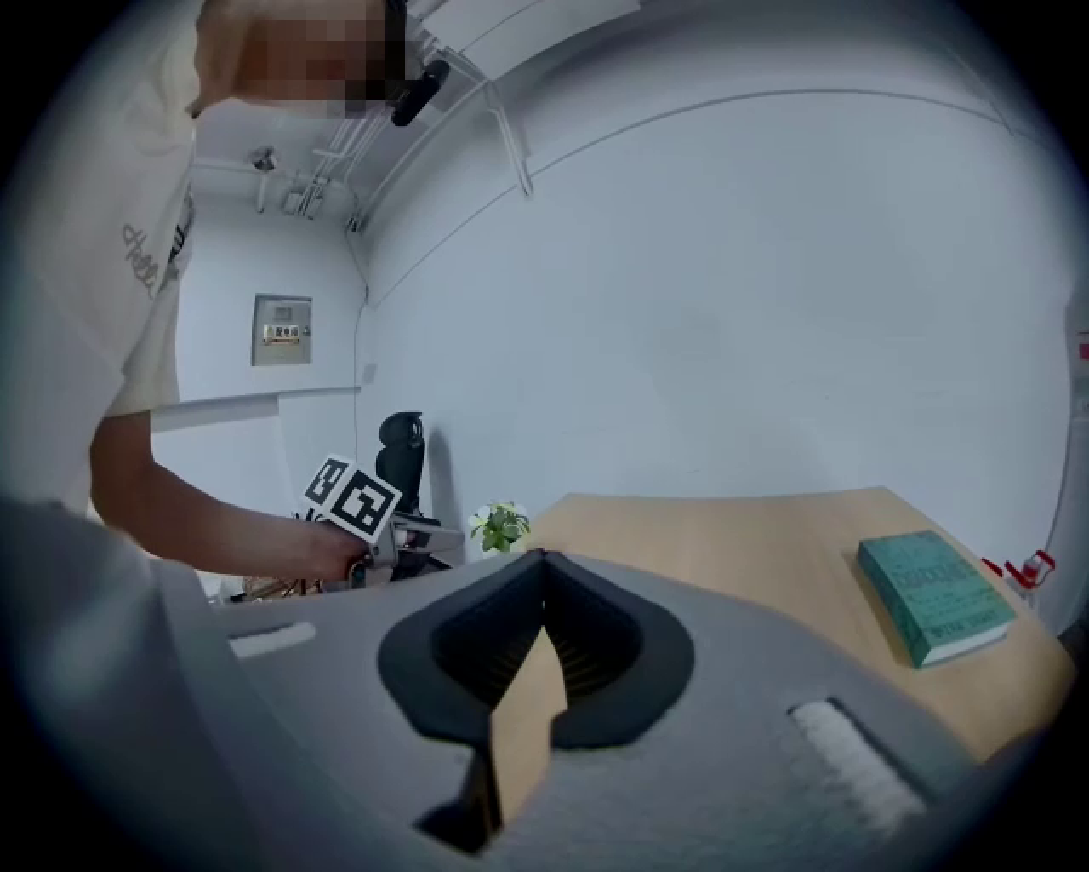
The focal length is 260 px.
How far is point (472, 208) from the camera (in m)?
1.018
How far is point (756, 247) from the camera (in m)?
0.501
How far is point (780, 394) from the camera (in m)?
0.542
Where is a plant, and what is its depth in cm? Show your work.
Pixel: (501, 525)
Endpoints: (472, 527), (530, 527)
Apparent span = 530 - 472 = 58 px
Actual span: about 11.0 cm
Distance from the camera = focal length * actual span / apparent span = 260 * 11.0 / 58 = 49.3 cm
